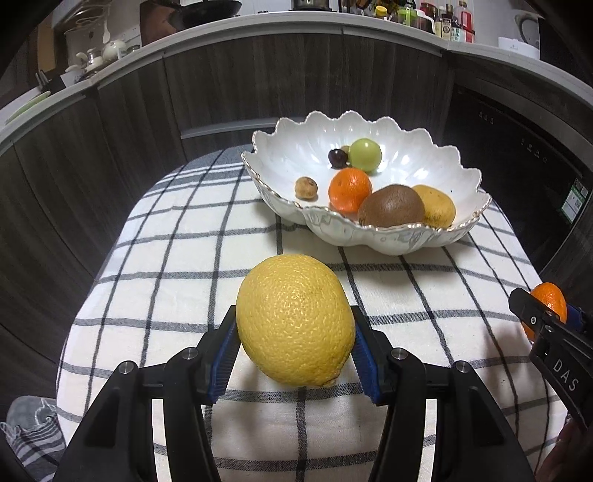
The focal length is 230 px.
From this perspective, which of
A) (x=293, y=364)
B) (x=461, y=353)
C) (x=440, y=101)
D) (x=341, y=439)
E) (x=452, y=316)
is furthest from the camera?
(x=440, y=101)

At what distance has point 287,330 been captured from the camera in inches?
3.14

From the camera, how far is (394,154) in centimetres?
30.8

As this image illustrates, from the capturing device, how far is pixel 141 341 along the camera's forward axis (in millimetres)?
152

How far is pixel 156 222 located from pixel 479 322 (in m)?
0.379

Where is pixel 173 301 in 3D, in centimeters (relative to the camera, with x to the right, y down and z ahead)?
(-10.7, 4.4, 18.0)

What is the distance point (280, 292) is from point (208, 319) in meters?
0.112

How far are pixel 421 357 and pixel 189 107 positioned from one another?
0.895 m

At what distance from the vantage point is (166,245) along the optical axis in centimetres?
22.7

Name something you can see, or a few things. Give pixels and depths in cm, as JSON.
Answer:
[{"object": "white scalloped bowl", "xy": [370, 237], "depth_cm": 15.8}, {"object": "big yellow lemon", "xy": [295, 319], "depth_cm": 8.1}, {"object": "kiwi", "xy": [390, 206], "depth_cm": 17.9}, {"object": "green fruit", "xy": [365, 155], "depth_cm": 27.4}, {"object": "yellow fruit", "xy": [437, 206], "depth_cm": 18.5}, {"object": "mandarin", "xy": [349, 188], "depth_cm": 21.5}]

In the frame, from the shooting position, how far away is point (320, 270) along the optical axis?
98mm

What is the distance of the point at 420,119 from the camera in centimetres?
63.4

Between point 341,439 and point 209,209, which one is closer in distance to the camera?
point 341,439

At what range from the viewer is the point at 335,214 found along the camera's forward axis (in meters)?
0.144

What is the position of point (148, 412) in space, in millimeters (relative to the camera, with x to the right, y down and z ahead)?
(-49, 54, 51)

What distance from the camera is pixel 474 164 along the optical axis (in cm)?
50.2

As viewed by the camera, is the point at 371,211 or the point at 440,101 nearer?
the point at 371,211

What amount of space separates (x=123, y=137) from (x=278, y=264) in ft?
3.346
